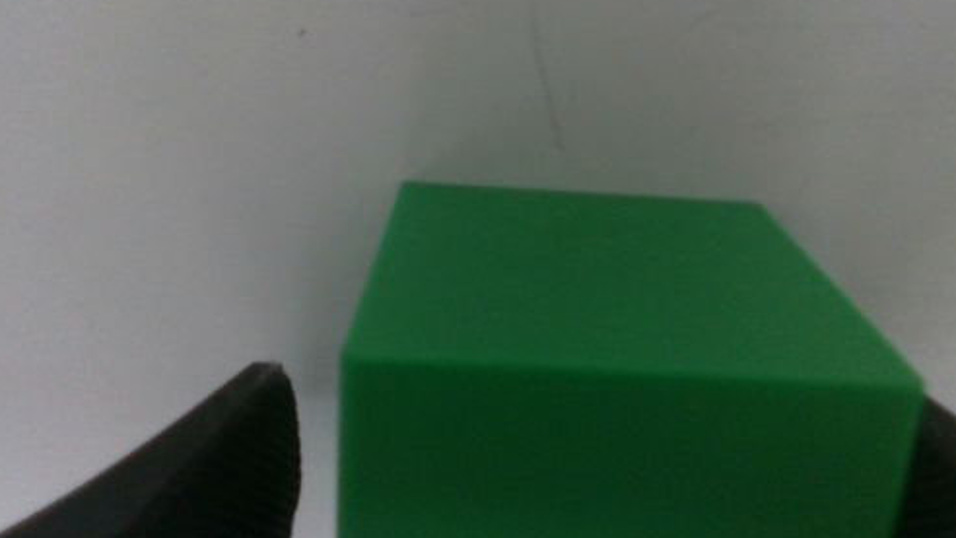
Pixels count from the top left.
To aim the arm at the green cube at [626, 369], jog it 4 millimetres right and 26 millimetres up.
